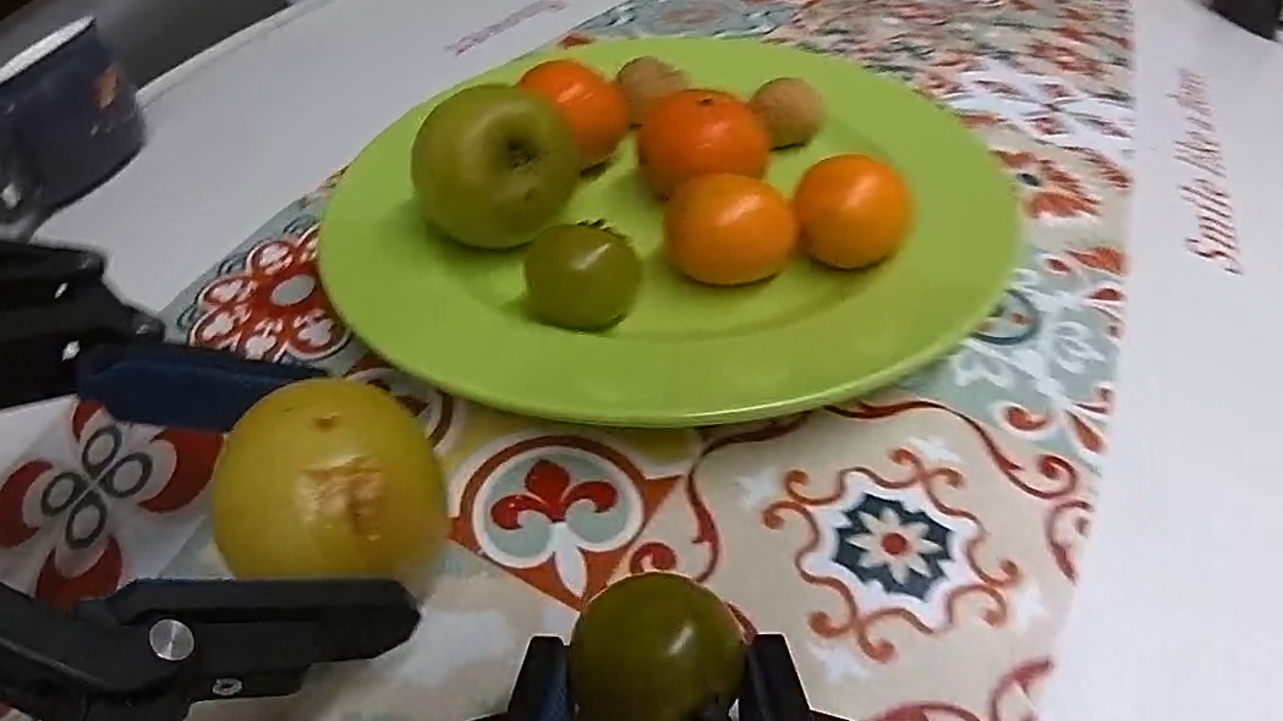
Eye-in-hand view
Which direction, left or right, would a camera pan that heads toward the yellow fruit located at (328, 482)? left
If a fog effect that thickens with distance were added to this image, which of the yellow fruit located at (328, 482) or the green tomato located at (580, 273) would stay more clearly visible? the yellow fruit
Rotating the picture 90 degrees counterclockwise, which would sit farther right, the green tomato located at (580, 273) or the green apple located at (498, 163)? the green tomato
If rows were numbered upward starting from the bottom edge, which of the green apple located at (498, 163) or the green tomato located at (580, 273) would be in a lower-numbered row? the green tomato
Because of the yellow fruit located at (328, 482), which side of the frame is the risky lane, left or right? left
